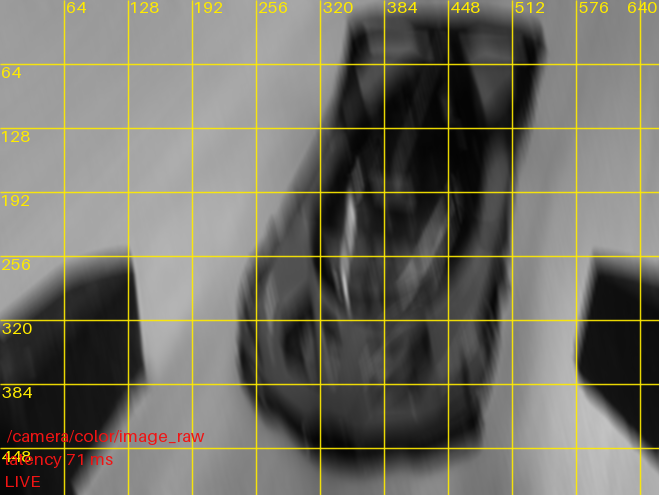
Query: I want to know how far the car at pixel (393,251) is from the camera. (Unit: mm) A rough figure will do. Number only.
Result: 144
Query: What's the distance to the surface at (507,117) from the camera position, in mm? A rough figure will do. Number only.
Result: 163
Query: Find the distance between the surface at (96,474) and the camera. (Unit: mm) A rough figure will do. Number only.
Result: 139
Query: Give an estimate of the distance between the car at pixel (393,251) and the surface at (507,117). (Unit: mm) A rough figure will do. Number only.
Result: 59
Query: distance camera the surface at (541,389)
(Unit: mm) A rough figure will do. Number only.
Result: 140
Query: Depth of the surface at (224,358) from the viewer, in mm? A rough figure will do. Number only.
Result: 156
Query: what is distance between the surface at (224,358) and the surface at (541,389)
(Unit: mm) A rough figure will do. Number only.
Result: 90
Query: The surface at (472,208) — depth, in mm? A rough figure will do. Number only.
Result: 148
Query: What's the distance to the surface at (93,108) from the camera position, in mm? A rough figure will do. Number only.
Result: 235
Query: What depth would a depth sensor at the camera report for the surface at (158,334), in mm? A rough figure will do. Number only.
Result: 163
